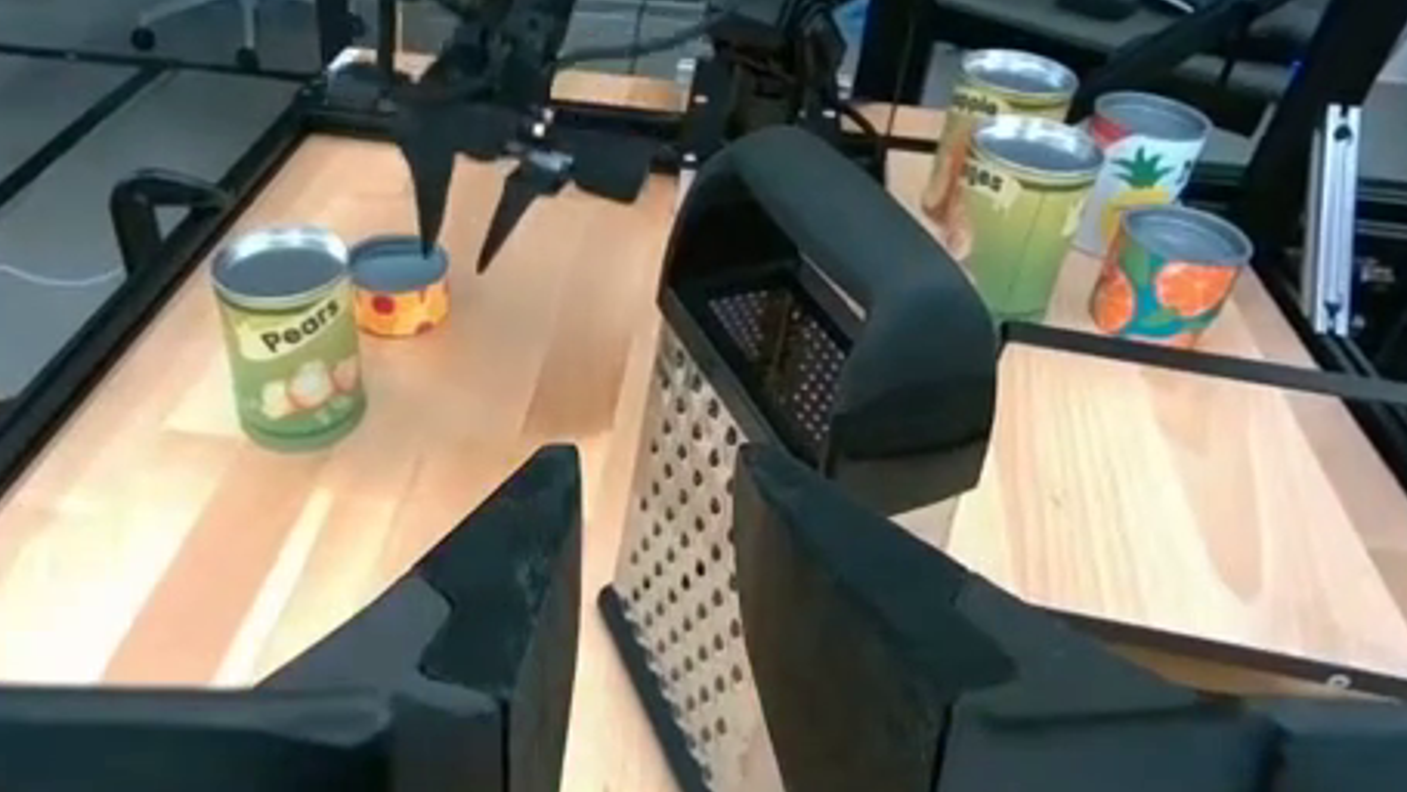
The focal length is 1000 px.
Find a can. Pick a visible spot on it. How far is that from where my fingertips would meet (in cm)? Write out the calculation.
Where the fingertips would meet: at (652, 482), depth ≈ 11.0 cm
Can: at (286, 264), depth ≈ 48.9 cm
Ahead = object depth − fingertip depth = 48.9 − 11.0 = 37.9 cm
Right of the fingertips ≈ -14.4 cm
Down from the fingertips ≈ -4.0 cm
Distance = √(ahead² + right² + down²) = √(37.9² + (-14.4)² + (-4.0)²) = 40.7 cm
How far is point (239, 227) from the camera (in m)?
0.69
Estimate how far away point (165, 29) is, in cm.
306.4
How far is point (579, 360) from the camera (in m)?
0.59
